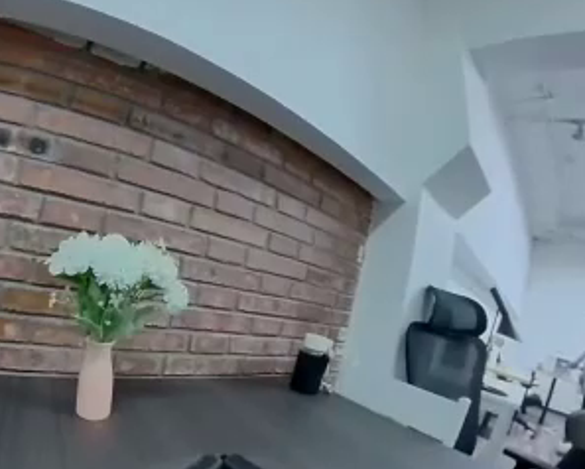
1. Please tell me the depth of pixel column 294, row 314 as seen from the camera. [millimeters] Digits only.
892
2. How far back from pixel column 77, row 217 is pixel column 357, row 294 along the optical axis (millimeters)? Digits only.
646
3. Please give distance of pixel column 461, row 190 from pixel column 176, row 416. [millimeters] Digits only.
1250
